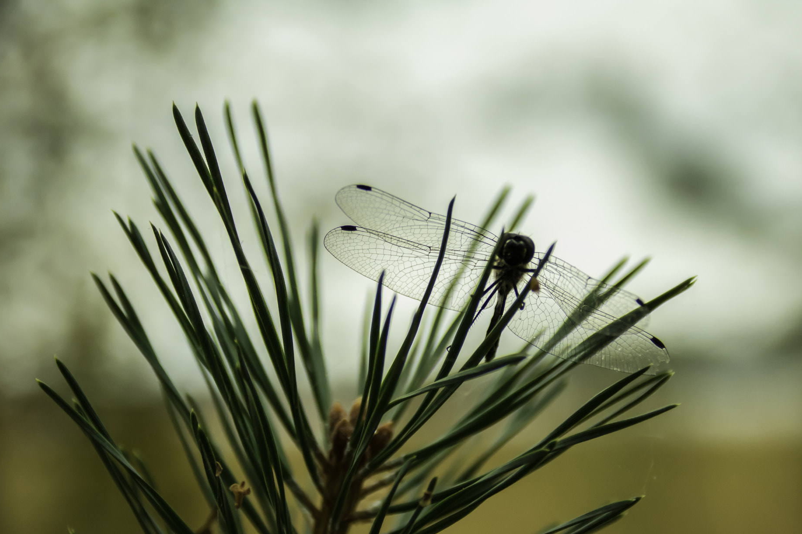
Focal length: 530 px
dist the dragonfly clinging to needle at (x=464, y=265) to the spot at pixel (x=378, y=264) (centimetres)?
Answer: roughly 1.3 cm
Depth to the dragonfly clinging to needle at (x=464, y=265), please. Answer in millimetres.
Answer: roughly 77 mm
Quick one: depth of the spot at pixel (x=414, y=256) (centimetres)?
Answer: roughly 8.3 cm
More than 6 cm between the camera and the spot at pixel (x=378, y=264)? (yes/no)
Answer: yes
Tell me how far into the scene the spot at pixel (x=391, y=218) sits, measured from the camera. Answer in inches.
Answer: roughly 3.7 in
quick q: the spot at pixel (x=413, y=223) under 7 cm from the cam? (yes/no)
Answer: no
